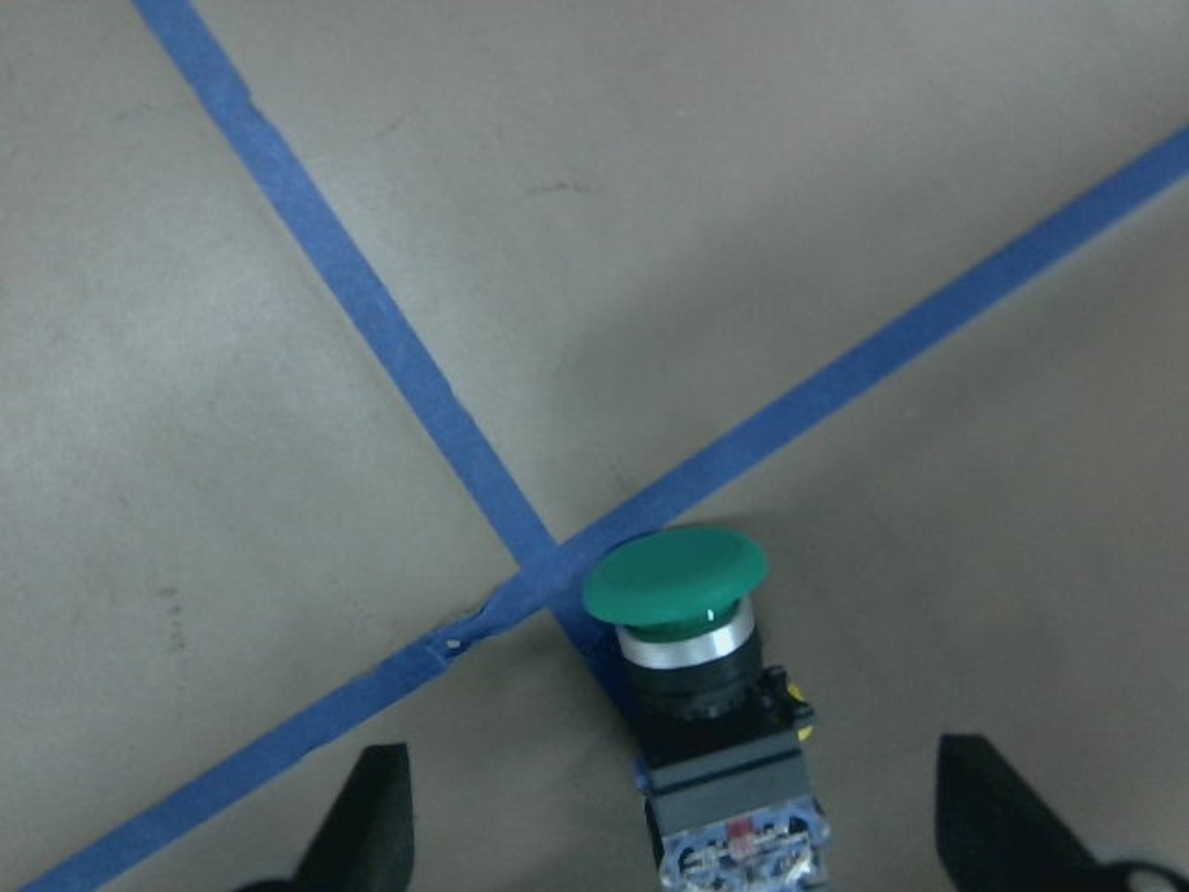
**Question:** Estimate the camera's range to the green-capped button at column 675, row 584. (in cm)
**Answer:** Close to 17.3 centimetres.

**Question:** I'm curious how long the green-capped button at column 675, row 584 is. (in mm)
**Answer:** I'd put the green-capped button at column 675, row 584 at 37 millimetres.

